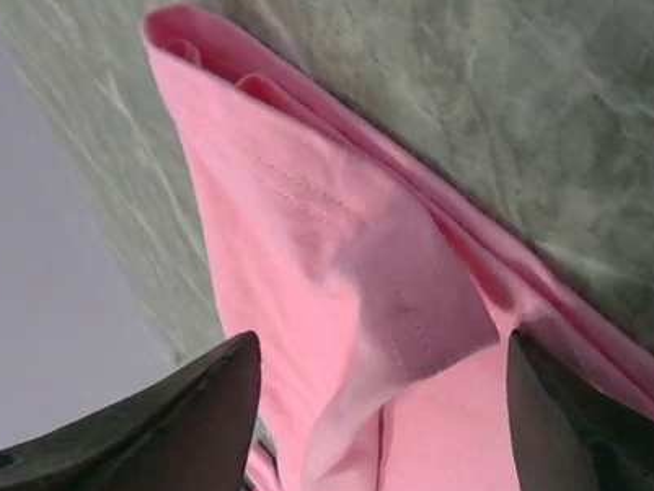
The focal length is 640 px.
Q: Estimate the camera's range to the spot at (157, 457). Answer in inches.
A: It's roughly 3.7 in from the lens.
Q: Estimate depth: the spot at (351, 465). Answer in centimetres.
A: It's roughly 27.1 cm from the lens.
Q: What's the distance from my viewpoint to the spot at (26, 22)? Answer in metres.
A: I'd say 0.380 m.
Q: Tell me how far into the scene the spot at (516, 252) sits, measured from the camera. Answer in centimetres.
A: About 13.0 cm from the camera.
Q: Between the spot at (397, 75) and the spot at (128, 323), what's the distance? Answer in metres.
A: approx 0.619 m
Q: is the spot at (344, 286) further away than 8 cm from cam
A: yes
